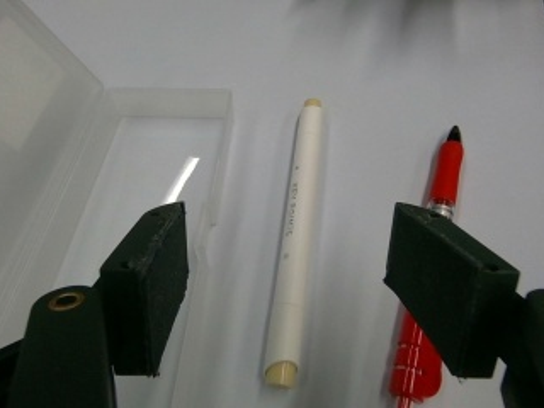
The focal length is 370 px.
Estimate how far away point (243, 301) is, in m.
0.155
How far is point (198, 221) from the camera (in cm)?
17.6
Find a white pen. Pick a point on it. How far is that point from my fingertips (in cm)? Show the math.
Where the fingertips would meet: pixel (288, 228), depth ≈ 11.4 cm
White pen: pixel (293, 247), depth ≈ 15.9 cm
Forward = object depth − fingertip depth = 15.9 − 11.4 = 4.5 cm
Right of the fingertips ≈ 0.6 cm
Down from the fingertips ≈ 1.1 cm
Total distance = √(forward² + right² + down²) = √(4.5² + 0.6² + 1.1²) = 4.7 cm
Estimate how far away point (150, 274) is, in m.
0.072
